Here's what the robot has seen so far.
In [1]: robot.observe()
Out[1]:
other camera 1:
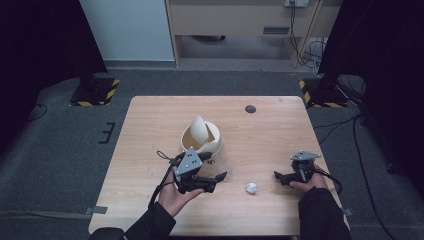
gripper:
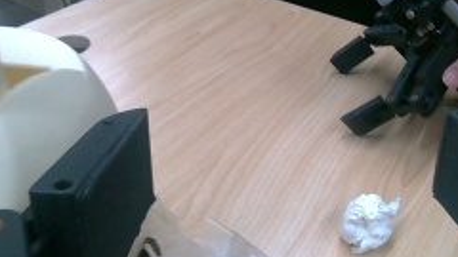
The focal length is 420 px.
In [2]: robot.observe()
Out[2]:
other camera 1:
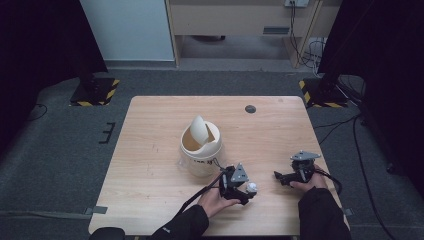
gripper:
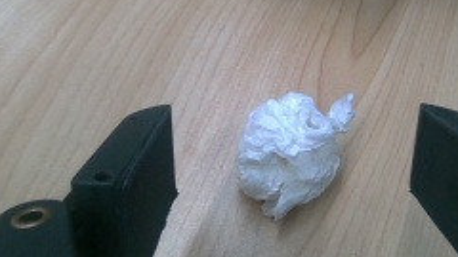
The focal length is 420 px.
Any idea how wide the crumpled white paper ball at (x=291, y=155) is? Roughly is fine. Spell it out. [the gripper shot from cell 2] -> Thirty-three millimetres.
